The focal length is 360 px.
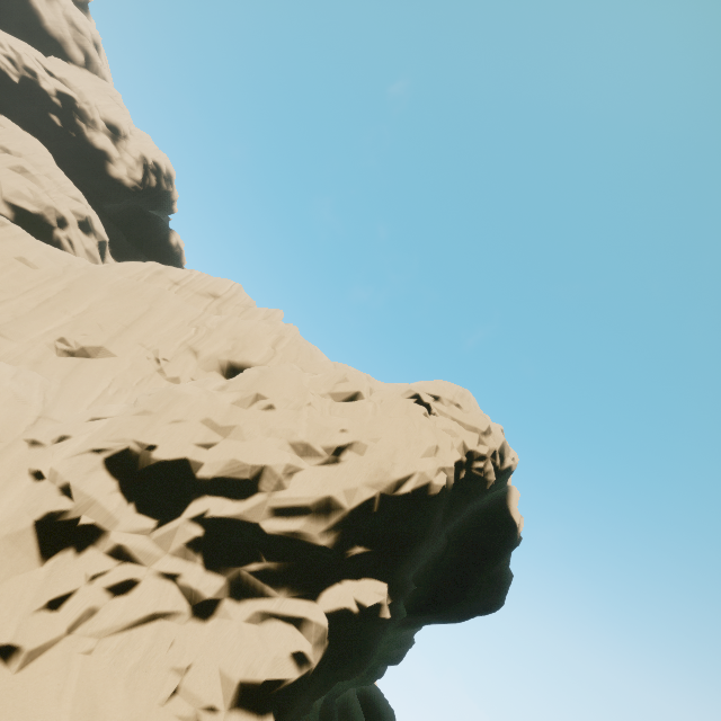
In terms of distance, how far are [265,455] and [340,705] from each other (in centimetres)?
2659

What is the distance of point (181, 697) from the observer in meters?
9.31

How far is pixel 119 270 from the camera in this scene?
29062 millimetres

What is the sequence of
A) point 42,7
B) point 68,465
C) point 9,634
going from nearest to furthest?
point 9,634 → point 68,465 → point 42,7

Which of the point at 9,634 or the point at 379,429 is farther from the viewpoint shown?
the point at 379,429

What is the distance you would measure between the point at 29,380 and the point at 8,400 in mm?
1864

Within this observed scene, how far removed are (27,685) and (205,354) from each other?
1553 cm

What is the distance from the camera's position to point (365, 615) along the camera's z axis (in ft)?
37.1

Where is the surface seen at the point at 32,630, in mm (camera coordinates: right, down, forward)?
(-8042, 6607, 8828)

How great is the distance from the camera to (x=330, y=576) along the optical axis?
1170 cm

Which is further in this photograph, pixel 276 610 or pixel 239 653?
pixel 276 610

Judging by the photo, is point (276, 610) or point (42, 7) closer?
point (276, 610)

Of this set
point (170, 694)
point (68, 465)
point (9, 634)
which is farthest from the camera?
point (68, 465)

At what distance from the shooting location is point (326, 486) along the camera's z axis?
12.0 meters

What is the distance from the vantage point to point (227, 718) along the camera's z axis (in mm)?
9328

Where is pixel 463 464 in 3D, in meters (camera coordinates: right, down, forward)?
(4.60, 4.65, 16.09)

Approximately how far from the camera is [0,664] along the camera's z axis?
27.0ft

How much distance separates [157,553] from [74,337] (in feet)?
42.6

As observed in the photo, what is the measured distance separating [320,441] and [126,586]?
22.7 ft

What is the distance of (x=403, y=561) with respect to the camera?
489 inches

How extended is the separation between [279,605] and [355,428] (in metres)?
6.03

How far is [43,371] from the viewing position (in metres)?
16.1

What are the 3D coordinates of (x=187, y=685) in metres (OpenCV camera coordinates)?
(-4.52, 8.50, 9.43)
